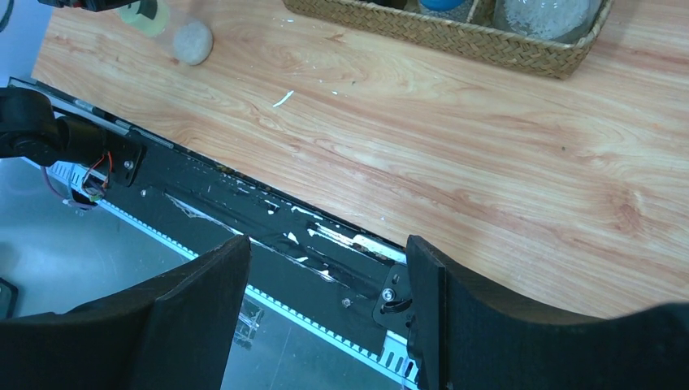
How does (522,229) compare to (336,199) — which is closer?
(522,229)

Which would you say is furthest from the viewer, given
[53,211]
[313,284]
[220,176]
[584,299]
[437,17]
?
[53,211]

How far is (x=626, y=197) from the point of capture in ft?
1.026

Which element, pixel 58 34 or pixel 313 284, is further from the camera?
pixel 58 34

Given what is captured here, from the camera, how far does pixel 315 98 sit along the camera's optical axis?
43.5 centimetres

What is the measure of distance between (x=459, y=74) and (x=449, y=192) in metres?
0.128

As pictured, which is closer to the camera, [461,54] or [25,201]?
[461,54]

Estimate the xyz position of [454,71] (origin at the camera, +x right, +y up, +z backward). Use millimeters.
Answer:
(123, 132, -377)

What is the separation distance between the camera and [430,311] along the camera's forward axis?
0.105m

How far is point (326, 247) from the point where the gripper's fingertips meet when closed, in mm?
269

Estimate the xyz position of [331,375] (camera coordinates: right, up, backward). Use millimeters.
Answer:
(-11, -209, -397)

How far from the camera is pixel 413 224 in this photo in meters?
0.378

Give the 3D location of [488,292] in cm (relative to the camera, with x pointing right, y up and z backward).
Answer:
(3.5, -2.4, -8.3)

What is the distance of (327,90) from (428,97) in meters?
0.123

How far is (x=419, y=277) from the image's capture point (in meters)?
0.121

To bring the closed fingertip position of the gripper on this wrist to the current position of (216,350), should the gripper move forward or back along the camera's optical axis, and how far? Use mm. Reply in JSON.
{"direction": "back", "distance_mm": 42}

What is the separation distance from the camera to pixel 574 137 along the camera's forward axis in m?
0.331

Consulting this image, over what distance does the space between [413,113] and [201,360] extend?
0.345 metres

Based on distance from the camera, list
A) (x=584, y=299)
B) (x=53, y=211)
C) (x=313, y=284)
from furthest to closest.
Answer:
(x=53, y=211), (x=313, y=284), (x=584, y=299)

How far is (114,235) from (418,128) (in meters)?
0.488

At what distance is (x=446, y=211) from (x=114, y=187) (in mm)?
502

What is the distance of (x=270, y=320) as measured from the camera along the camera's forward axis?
16.91 inches

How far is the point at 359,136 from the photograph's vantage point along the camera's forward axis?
41.0 cm

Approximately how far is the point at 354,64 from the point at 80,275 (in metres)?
0.546

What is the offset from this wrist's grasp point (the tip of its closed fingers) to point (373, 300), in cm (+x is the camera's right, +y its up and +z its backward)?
(4.1, -9.9, -23.7)

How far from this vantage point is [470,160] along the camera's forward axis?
14.31 inches

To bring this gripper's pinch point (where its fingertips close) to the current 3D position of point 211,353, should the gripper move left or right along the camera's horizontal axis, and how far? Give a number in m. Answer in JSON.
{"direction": "left", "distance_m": 0.033}
